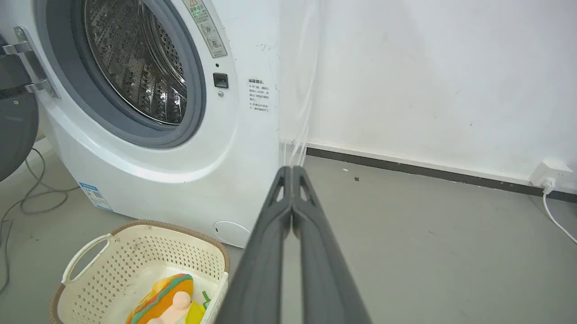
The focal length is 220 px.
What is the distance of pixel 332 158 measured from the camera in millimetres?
963

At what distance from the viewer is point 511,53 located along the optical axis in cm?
61.2

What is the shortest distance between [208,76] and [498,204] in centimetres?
107.5

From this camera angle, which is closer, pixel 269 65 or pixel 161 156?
pixel 269 65

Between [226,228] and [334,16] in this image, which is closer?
[226,228]

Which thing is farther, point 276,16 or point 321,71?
point 321,71

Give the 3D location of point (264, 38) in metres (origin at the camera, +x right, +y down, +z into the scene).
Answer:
(-0.028, -0.153, 0.275)

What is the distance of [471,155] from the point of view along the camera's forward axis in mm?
819

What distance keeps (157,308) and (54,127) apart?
18.88 inches

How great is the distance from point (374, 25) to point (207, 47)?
56.4 cm

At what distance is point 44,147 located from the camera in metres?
0.976

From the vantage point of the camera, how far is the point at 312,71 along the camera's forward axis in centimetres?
65.3

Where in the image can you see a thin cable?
[27, 197]

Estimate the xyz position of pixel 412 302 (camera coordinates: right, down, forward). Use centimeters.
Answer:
(31.6, 35.8, 54.1)

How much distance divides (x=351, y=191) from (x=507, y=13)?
689 millimetres

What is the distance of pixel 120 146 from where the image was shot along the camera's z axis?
50.9 cm

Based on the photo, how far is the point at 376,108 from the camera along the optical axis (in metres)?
0.800

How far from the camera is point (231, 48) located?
0.961 feet
